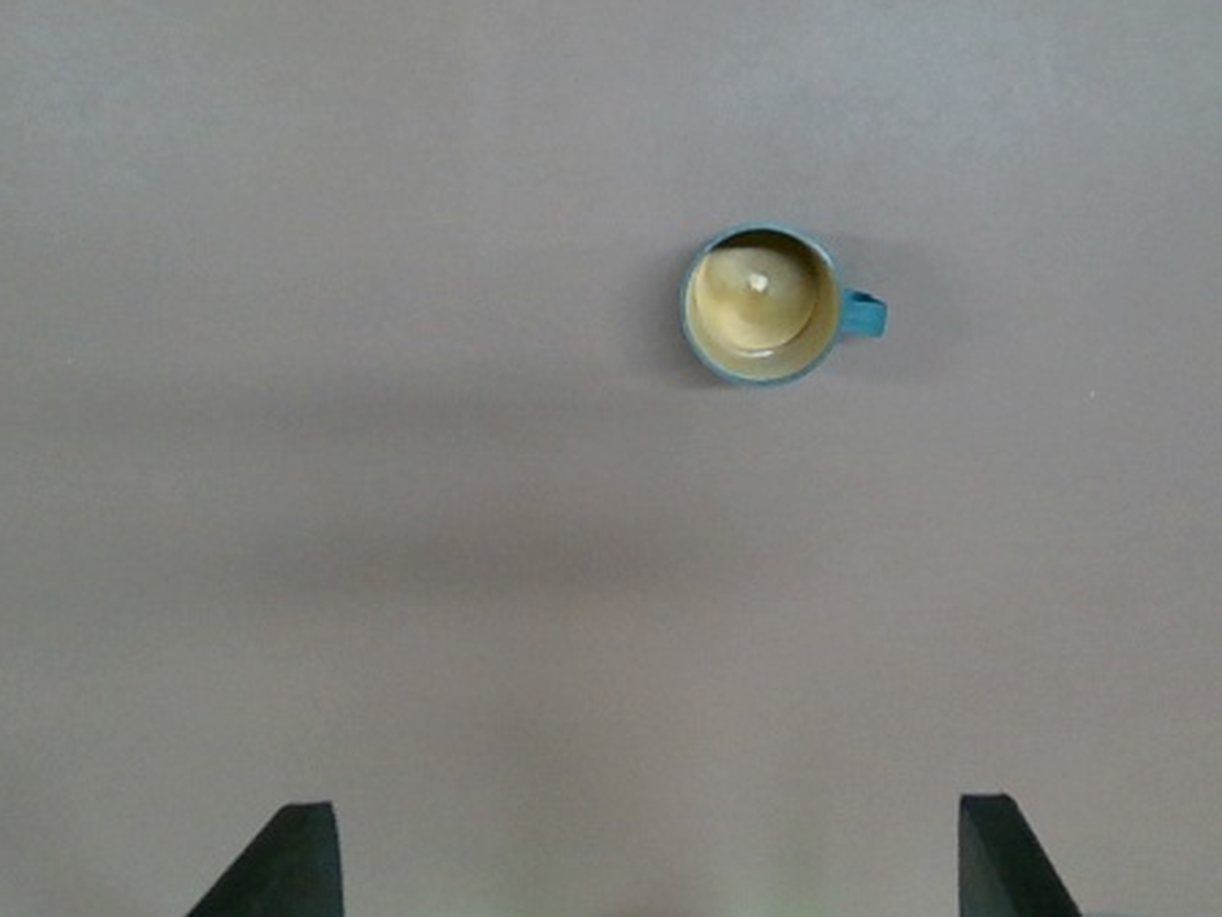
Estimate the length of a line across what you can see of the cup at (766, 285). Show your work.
Real size ≈ 9.1 cm
Endpoints: (737, 229), (810, 369)
Apparent size = √((810 − 737)² + (369 − 229)²) = 158 px
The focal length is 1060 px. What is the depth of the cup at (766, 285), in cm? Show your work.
Distance from the camera = focal length × real size ÷ apparent size = 1060 × 9.1 ÷ 158 = 61.1 cm
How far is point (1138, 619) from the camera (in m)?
0.66
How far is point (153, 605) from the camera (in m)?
0.67
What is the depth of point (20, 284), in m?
0.62
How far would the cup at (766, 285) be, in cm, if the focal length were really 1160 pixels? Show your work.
Distance from the camera = focal length × real size ÷ apparent size = 1160 × 9.1 ÷ 158 = 66.8 cm
